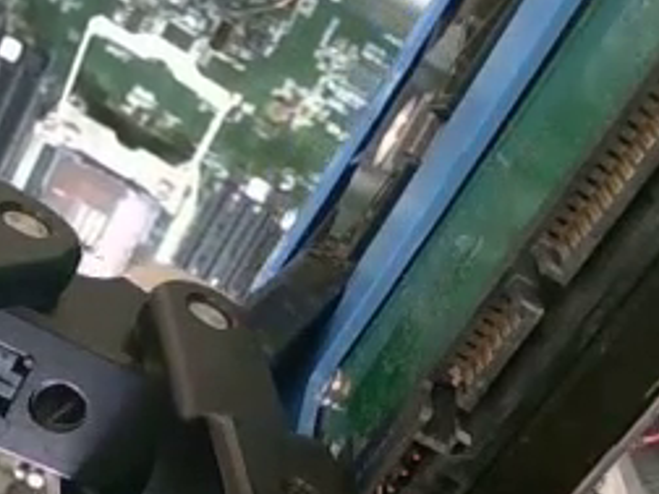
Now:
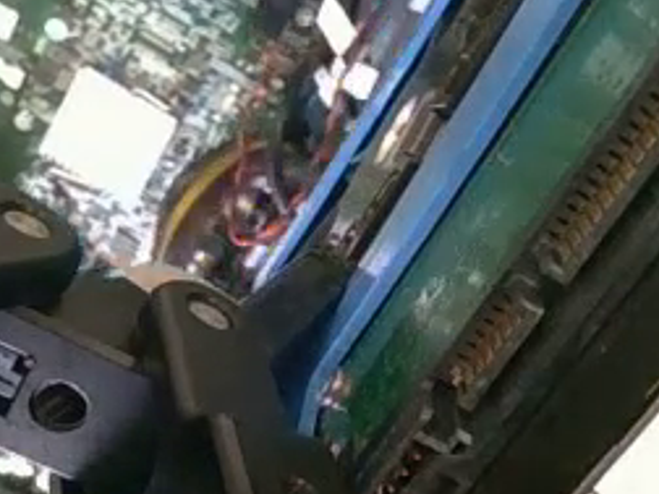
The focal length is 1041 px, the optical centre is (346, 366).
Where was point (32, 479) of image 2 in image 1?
out of view
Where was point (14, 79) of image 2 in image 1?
hidden
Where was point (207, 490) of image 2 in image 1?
on the gripper
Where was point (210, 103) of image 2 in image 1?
hidden
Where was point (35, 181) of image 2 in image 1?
hidden
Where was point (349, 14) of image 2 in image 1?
out of view
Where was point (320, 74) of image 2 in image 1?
out of view
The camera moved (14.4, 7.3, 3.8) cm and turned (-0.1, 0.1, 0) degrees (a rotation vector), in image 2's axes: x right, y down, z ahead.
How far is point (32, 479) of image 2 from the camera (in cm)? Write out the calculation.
Same point in image 1: out of view, so can't triangulate
Estimated depth ≈ 53.4 cm
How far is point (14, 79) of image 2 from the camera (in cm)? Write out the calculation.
Same point in image 1: hidden, so can't triangulate
Estimated depth ≈ 44.1 cm
